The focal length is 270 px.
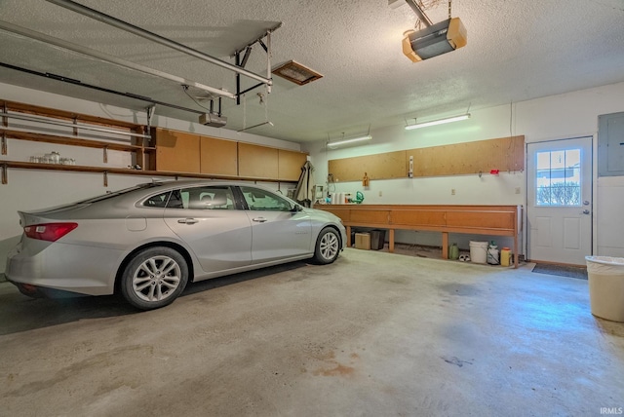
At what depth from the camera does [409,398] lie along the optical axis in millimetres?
1384

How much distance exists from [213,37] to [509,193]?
517 centimetres

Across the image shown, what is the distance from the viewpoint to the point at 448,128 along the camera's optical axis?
5.40 metres

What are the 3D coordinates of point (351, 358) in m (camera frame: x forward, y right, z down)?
(1.74, 0.26, 0.97)

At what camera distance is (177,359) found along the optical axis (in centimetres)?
176

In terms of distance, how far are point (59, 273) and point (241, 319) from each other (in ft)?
4.86

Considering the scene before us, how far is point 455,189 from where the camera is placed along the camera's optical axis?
210 inches

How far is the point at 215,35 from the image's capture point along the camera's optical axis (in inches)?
106

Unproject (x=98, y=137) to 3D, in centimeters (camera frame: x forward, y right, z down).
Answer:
(450, -357, -118)

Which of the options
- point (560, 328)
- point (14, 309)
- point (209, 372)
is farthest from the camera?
point (14, 309)

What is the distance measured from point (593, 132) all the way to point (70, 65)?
7231 millimetres

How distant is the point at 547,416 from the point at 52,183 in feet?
19.6

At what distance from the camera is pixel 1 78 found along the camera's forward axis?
3.56 meters

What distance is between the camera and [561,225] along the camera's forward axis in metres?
4.31

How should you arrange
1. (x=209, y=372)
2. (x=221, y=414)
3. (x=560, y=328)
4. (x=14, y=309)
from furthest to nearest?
(x=14, y=309) → (x=560, y=328) → (x=209, y=372) → (x=221, y=414)

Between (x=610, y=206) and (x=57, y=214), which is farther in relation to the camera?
(x=610, y=206)

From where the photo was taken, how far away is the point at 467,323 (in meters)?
2.22

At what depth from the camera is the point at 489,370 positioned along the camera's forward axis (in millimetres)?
1605

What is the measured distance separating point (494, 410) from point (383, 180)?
541 cm

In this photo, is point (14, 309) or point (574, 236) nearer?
point (14, 309)

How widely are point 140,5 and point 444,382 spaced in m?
3.57

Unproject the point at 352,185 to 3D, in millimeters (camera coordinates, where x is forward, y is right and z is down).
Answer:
(6996, 1054, -597)
